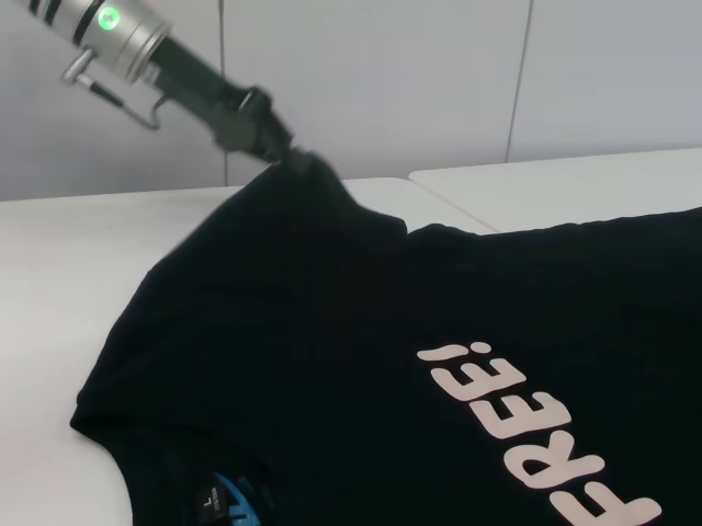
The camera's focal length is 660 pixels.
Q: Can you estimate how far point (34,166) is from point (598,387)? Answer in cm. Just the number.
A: 62.7
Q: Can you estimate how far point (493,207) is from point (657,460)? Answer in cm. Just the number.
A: 42.6
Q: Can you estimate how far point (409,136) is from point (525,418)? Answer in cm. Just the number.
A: 56.8
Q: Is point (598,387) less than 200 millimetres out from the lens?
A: no
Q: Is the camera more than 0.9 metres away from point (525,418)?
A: no
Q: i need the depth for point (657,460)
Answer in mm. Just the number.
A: 359
